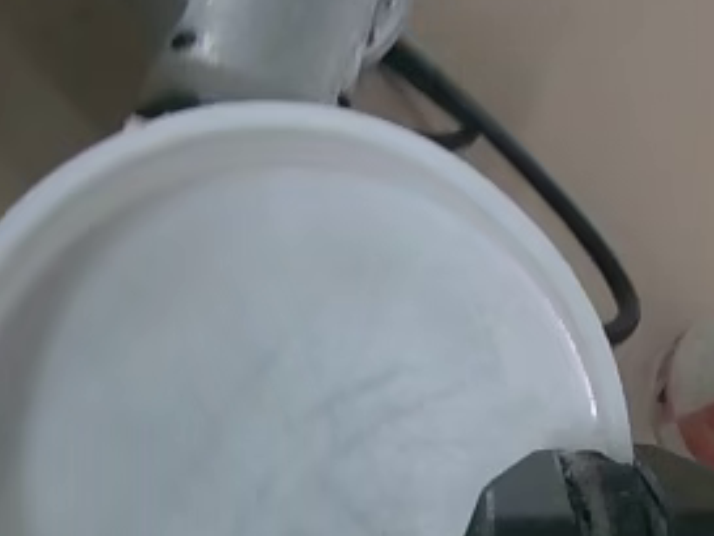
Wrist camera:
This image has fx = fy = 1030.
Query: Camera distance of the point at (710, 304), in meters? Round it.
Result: 0.35
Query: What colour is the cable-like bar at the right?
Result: Dark grey or black
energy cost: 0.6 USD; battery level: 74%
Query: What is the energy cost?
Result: The energy cost is 0.6 USD.
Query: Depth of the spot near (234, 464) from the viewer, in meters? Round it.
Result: 0.10
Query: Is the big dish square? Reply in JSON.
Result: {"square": false, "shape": "round"}
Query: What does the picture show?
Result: A close, slightly blurry view of a round white dish-like object with a raised rim, with a dark gripper at the bottom right and a grey device behind it on a beige surface.
